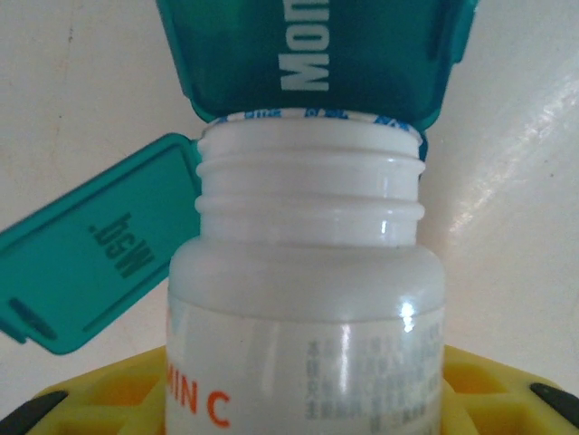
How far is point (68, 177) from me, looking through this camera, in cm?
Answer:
10.7
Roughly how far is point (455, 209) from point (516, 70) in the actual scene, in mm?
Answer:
34
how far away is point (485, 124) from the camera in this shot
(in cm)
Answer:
7.9
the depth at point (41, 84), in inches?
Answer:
3.7
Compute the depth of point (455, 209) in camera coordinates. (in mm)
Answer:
90
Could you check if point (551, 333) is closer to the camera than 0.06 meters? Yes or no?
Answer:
no
